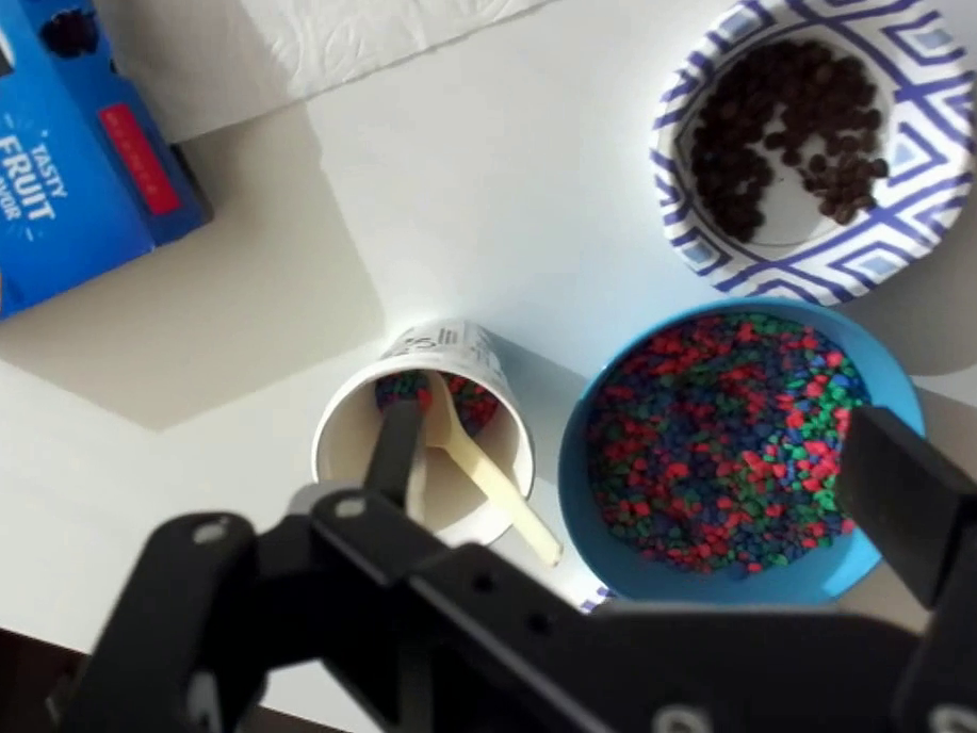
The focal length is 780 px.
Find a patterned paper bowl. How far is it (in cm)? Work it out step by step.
Location: (811, 260)
Edges: (653, 124), (975, 149)
Size in pixels = √((975 − 653)² + (149 − 124)²) = 323 px
Physical size ≈ 14.9 cm
Depth = focal length × physical size ÷ size in pixels = 780 × 14.9 ÷ 323 = 36.0 cm
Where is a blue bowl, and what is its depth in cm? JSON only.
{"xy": [811, 582], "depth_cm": 40.6}
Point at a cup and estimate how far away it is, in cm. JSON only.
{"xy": [441, 347], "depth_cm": 35.1}
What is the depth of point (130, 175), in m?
0.363
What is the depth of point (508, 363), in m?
0.431
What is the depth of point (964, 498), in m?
0.124
